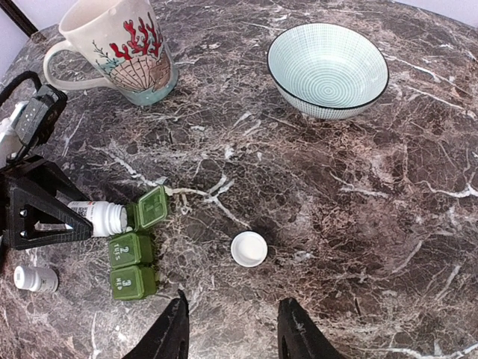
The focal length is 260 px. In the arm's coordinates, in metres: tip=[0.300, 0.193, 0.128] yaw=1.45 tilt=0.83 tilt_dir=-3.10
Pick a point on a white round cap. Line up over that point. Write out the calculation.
White round cap: pixel (249, 246)
Spot straight below the gripper: (257, 291)
Offset right in the image ≈ -0.006 m
Offset up in the image ≈ 0.039 m
Image right, in the arm's axes = (cos(yaw), sin(yaw)) = (cos(1.45), sin(1.45)) = (0.121, 0.993)
Image up, in the arm's axes = (-sin(yaw), cos(yaw)) = (-0.993, 0.121)
Move = offset right × image right + offset up × image up = -0.006 × (0.121, 0.993) + 0.039 × (-0.993, 0.121) = (-0.039, -0.001) m
New position = tip + move = (0.300, 0.193) + (-0.039, -0.001) = (0.261, 0.192) m
Distance to move = √((-0.039)² + (-0.001)²) = 0.039 m
Already lined up (within 0.02 m)? 0.039 ≥ 0.02, so no
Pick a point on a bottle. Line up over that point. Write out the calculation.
Bottle: pixel (30, 278)
Spot straight below the gripper: (257, 291)
Offset right in the image ≈ -0.236 m
Offset up in the image ≈ -0.011 m (measured in the arm's xy plane; from this camera angle, the point appears above the landing spot)
Image right, in the arm's axes = (cos(yaw), sin(yaw)) = (cos(1.45), sin(1.45)) = (0.121, 0.993)
Image up, in the arm's axes = (-sin(yaw), cos(yaw)) = (-0.993, 0.121)
Move = offset right × image right + offset up × image up = -0.236 × (0.121, 0.993) + (-0.011) × (-0.993, 0.121) = (-0.018, -0.236) m
New position = tip + move = (0.300, 0.193) + (-0.018, -0.236) = (0.282, -0.043) m
Distance to move = √((-0.018)² + (-0.236)²) = 0.237 m
Already lined up (within 0.02 m)? 0.237 ≥ 0.02, so no
